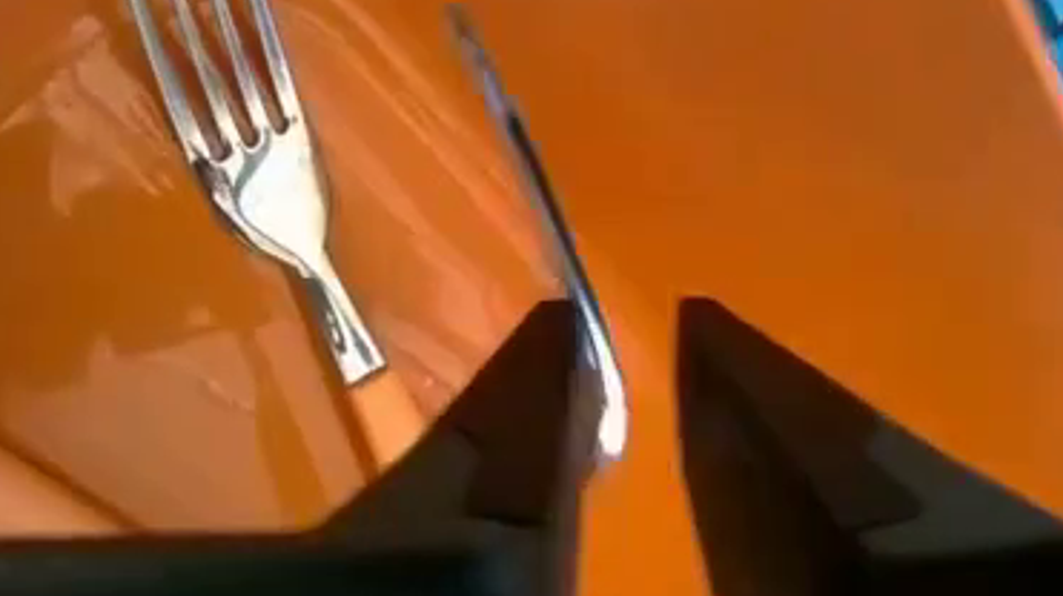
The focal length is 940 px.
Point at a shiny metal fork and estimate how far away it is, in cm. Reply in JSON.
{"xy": [253, 164], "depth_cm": 17.8}
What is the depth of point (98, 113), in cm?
16.5
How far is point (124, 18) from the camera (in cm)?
16.5
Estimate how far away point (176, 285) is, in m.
0.17
